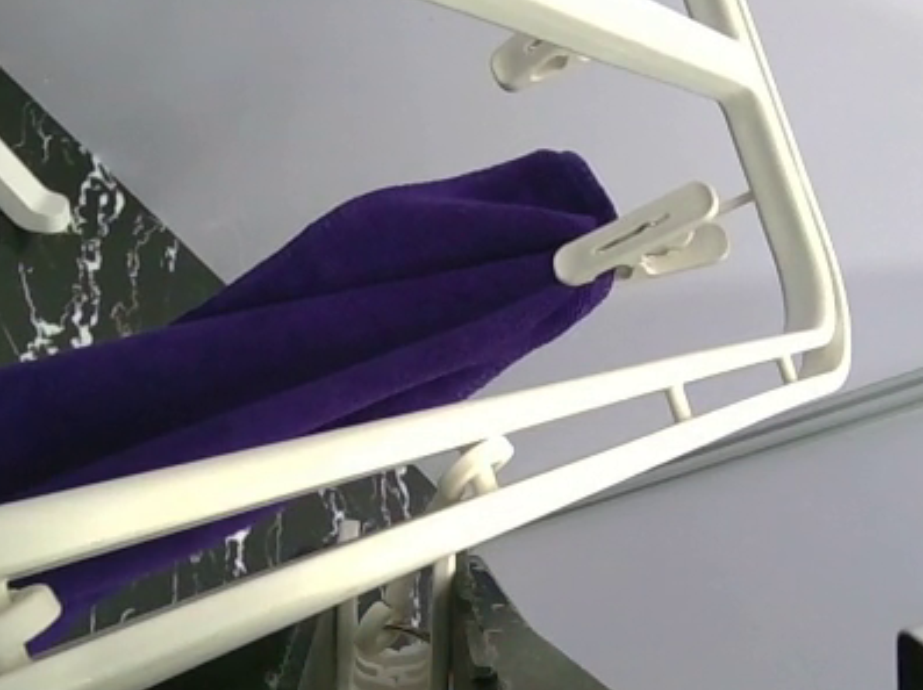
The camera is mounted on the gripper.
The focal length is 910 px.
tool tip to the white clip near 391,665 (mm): 16
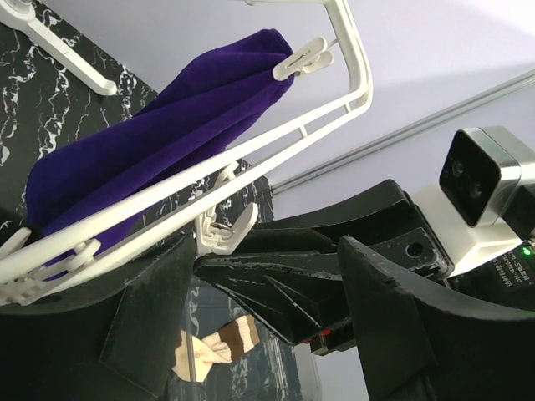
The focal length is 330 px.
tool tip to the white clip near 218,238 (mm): 31
